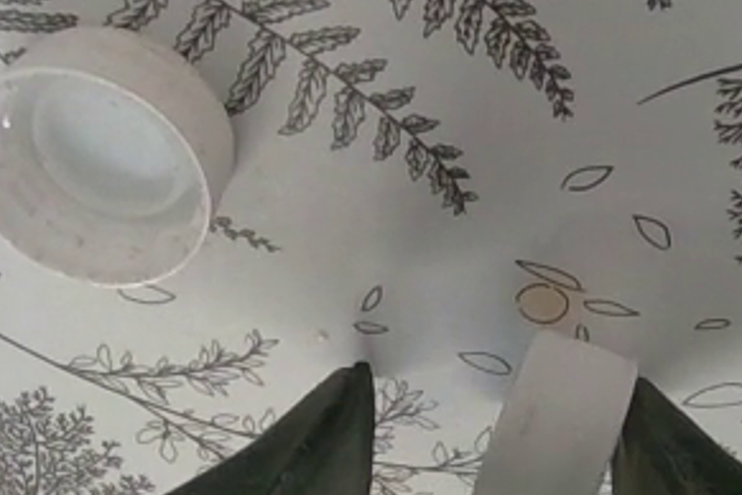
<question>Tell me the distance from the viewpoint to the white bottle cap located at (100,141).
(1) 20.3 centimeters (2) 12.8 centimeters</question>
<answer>2</answer>
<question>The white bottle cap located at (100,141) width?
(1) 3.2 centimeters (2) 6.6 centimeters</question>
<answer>1</answer>
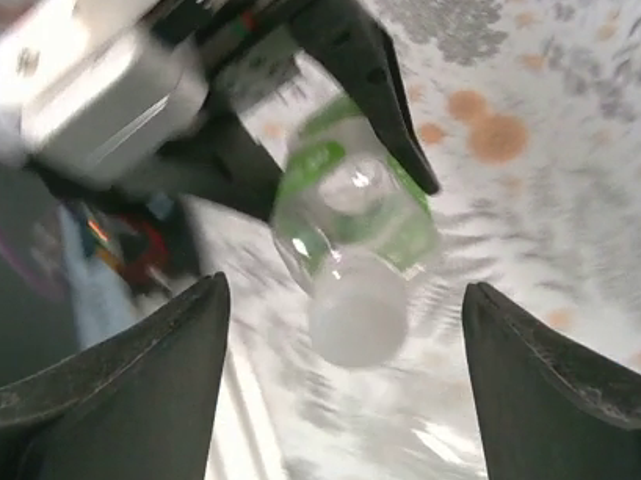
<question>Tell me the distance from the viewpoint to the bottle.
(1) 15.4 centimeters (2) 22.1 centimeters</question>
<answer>2</answer>
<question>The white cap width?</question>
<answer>3.1 centimeters</answer>
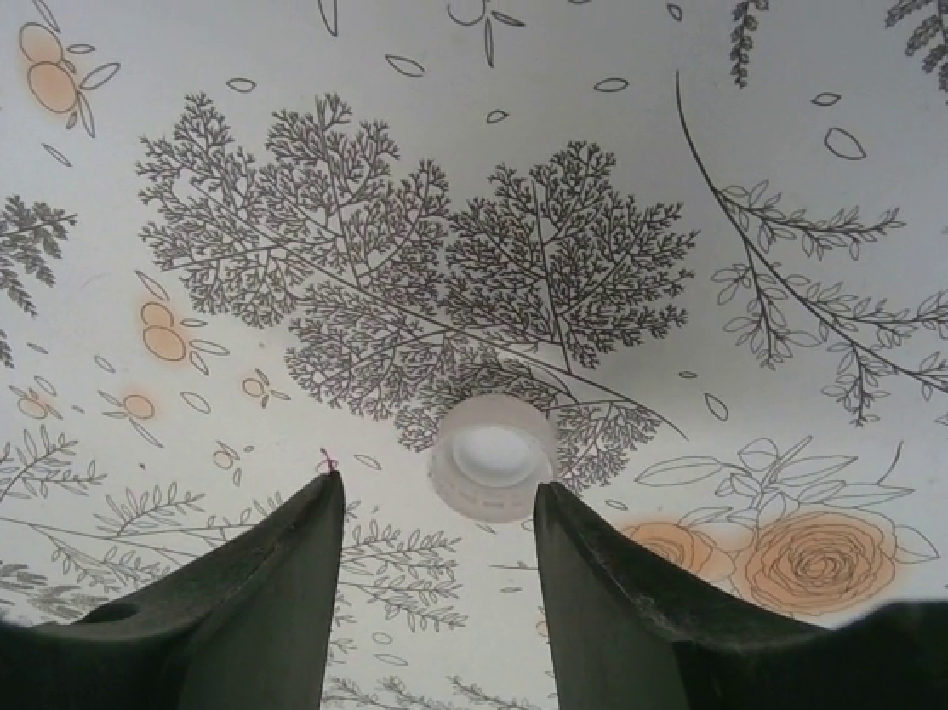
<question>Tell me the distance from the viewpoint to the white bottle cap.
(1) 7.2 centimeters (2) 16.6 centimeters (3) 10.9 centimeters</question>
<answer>2</answer>
